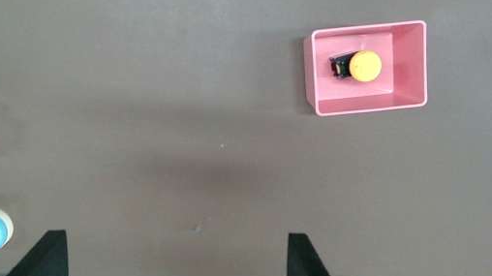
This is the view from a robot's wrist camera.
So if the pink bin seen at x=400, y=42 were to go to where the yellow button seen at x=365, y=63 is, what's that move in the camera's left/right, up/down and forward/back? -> Left 72mm / down 36mm / back 56mm.
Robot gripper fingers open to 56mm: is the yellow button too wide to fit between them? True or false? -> False.
